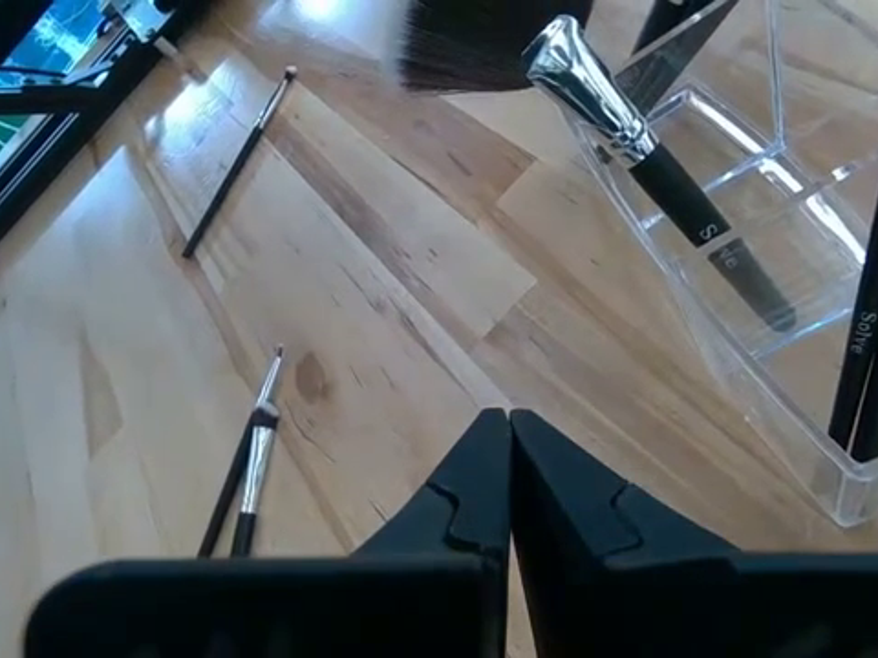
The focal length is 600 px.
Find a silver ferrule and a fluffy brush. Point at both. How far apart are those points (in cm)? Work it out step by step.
Silver ferrule: at (567, 72), depth ≈ 16.1 cm
Fluffy brush: at (461, 39), depth ≈ 15.7 cm
Gap in the image plane ≈ 3.0 cm
Depth gap = 16.1 - 15.7 = 0.4 cm
Total distance = sqrt(gap in the image plane^2 + depth gap^2) = sqrt(3.0^2 + 0.4^2) = 3.0 cm
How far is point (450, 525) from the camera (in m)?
0.06
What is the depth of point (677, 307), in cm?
21.8
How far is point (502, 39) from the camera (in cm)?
15.9
